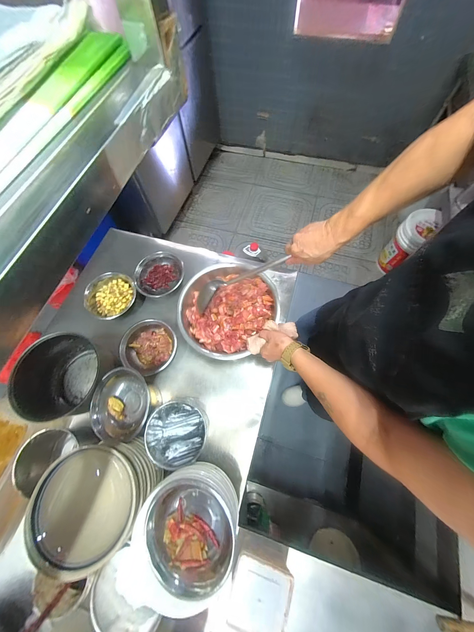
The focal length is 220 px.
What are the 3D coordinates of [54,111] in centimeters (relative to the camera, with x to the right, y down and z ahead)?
(-12.2, -13.6, 14.8)

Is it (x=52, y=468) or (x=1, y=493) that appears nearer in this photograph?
(x=52, y=468)

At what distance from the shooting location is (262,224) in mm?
1985

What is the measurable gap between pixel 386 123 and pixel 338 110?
0.423 m

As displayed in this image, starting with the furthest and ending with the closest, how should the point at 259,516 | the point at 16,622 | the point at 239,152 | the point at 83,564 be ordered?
the point at 239,152 → the point at 259,516 → the point at 16,622 → the point at 83,564

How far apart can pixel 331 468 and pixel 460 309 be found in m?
1.354

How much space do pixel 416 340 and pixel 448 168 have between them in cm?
28.3

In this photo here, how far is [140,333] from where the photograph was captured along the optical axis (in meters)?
0.751

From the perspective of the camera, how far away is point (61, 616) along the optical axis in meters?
0.436

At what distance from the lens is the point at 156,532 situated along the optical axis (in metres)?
0.449

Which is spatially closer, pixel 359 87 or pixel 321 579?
pixel 321 579

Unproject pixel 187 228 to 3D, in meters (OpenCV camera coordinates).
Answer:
(-0.432, -0.766, 1.949)

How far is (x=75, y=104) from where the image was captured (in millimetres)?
155

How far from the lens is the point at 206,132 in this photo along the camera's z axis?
2.000m

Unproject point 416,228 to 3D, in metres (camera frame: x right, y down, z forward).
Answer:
(1.126, -0.551, 1.395)

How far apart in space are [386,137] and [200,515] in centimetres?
269.2

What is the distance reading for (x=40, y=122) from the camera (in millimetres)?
142

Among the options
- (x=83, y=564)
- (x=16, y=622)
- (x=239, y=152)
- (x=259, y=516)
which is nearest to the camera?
(x=83, y=564)

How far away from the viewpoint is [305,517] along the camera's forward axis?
33.44 inches

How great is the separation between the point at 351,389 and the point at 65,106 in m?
0.513

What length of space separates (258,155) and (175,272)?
2.188 m

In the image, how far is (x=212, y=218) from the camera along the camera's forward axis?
2.007 meters
